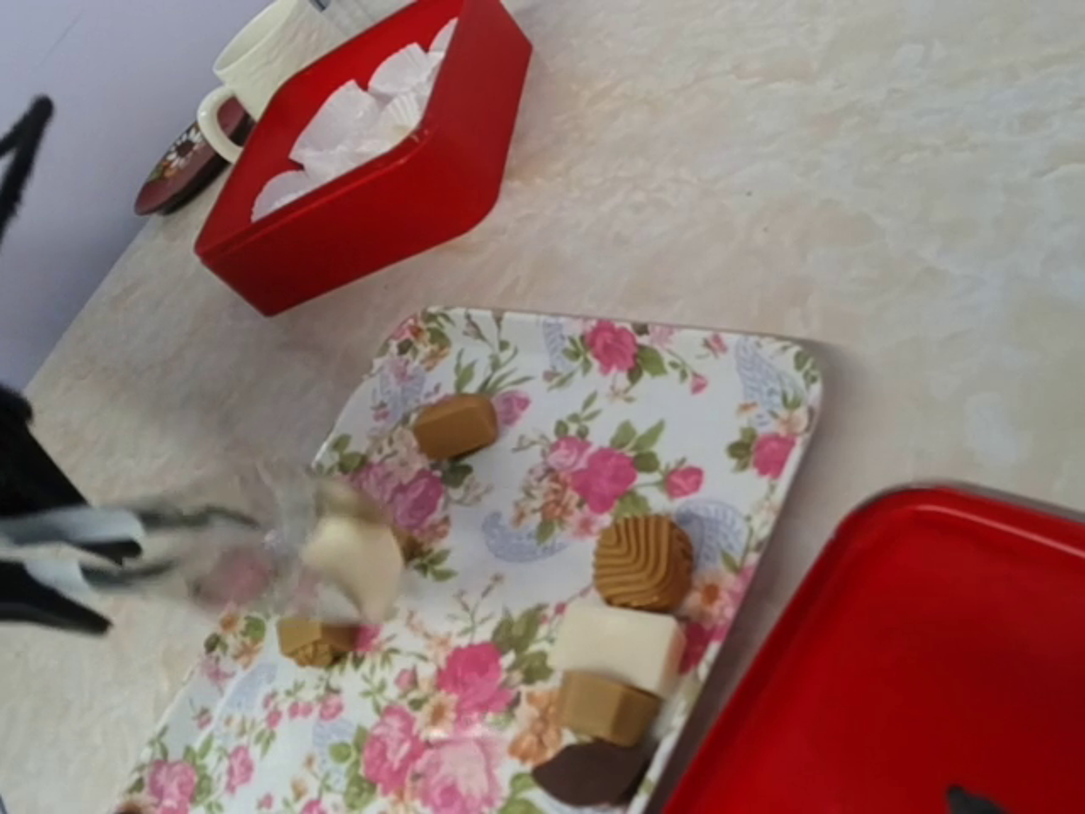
Does hugging the right side of the frame give more or less clearance from the mug than hugging the left side?
Answer: more
If a zoomed-in crop is centered on the tan square and I want it on the mug instead, which way do I slide the crop, right or left?
Answer: left
Suppose the mug and the tan square traded spots. Would the mug then be nearer the camera than the tan square?
Answer: yes
If the mug and the white block at [617, 645] were slid sideways until both sat on one line of sight from the camera, which would block the view of the other, the white block at [617, 645] or the mug?
Answer: the white block
